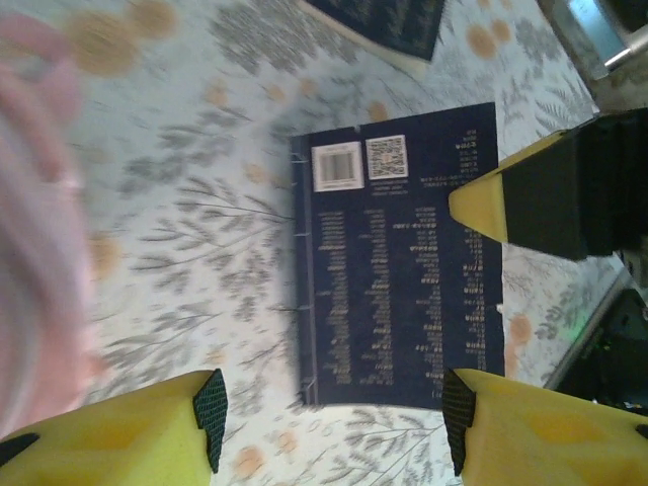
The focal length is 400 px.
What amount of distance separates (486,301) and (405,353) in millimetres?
58

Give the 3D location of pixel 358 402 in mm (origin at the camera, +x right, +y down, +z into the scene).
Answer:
(20, 103, 256)

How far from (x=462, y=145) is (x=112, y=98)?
8.74 inches

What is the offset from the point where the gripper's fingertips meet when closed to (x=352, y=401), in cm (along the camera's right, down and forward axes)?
(1.5, 6.9, 16.4)

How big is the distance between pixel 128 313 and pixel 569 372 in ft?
1.306

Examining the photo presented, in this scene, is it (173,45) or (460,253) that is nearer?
(460,253)

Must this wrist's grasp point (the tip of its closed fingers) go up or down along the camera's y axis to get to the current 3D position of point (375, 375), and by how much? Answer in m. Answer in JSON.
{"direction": "down", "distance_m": 0.049}

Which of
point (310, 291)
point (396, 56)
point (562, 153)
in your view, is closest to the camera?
point (562, 153)

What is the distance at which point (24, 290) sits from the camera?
6.66 inches

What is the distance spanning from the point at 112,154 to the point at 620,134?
0.275 metres

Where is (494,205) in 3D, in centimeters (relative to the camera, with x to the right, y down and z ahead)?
(8.2, -1.9, 19.3)

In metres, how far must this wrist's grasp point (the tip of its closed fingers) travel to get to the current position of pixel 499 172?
0.142

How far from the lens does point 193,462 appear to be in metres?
0.075

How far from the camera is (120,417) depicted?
72mm

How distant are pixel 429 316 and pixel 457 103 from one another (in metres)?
0.249

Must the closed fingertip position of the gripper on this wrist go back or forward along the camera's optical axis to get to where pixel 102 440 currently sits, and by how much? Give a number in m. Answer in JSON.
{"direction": "back", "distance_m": 0.023}

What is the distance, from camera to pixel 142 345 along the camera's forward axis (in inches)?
9.38

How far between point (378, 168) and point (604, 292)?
35.3 centimetres

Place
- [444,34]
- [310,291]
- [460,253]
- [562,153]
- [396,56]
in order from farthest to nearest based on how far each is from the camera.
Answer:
1. [444,34]
2. [396,56]
3. [310,291]
4. [460,253]
5. [562,153]

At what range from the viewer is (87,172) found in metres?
0.242

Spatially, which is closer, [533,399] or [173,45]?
[533,399]

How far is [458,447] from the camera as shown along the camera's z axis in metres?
0.085

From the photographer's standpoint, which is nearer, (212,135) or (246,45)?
(212,135)

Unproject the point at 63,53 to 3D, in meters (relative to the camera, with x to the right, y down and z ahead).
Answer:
(-0.168, -0.121, 0.248)

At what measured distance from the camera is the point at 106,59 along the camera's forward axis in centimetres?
25.9

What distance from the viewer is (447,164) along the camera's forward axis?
0.724 feet

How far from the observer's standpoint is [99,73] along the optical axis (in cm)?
25.5
